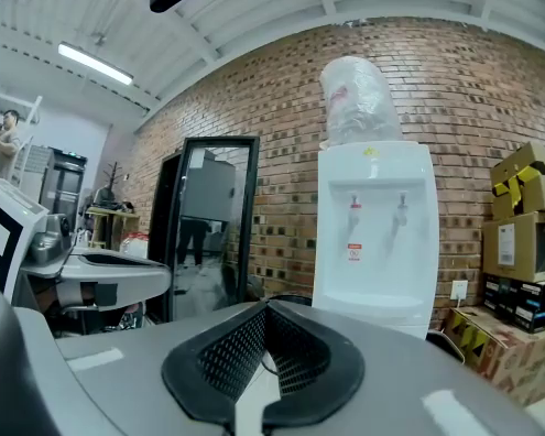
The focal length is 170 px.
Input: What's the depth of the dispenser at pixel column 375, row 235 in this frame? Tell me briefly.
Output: It's roughly 37.6cm from the lens.
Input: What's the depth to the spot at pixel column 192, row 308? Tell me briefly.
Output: 65.2cm.
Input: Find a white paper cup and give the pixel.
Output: I can't see the white paper cup here.
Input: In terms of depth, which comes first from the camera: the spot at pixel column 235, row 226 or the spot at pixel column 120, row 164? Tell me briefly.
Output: It looks like the spot at pixel column 235, row 226 is nearer.
